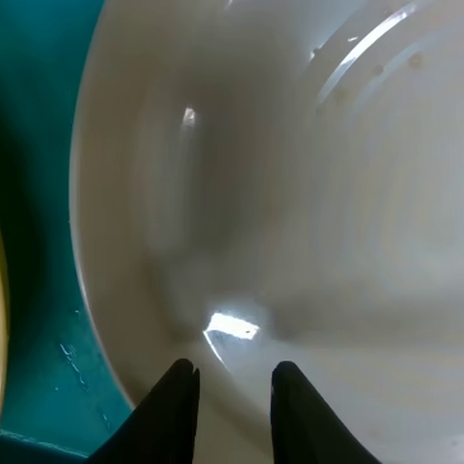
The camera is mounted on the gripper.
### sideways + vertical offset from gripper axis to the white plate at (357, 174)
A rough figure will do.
Move 3 centimetres to the right and 4 centimetres up.

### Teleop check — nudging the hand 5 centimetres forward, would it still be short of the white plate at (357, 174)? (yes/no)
No.

